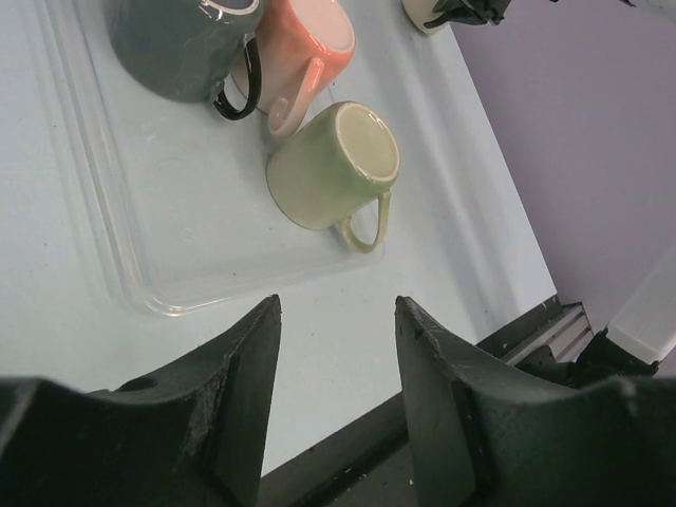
Would a ruler show the mug at (x=339, y=166) as wider than 50mm? Return a boolean.
true
What distance is there between the tray at (x=201, y=237) and the mug at (x=339, y=166)? A rough figure will do. Use a full sentence.
distance from the tray at (x=201, y=237) to the mug at (x=339, y=166) is roughly 117mm
In this picture, how far from the camera is the mug at (x=339, y=166)? A rough figure will do. Use a full sentence.
Measured from the camera, the mug at (x=339, y=166) is 316mm away.
